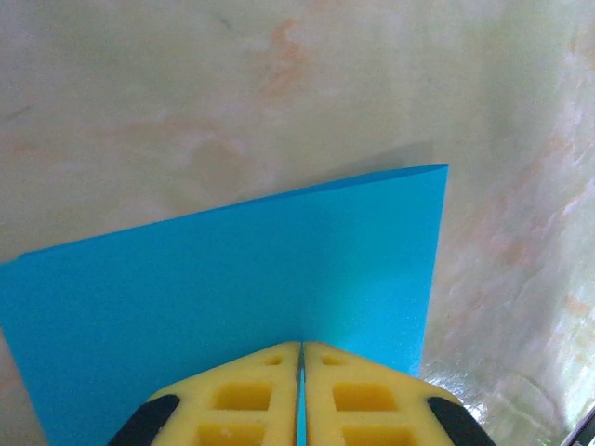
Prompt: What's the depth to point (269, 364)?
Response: Maybe 0.079 m.

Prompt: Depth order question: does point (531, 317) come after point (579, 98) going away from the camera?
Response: Yes

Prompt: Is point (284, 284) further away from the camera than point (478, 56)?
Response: No

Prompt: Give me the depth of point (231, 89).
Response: Maybe 0.066 m.

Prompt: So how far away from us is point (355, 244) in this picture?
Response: Roughly 0.090 m from the viewpoint.

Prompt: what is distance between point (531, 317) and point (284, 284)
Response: They're about 0.171 m apart.

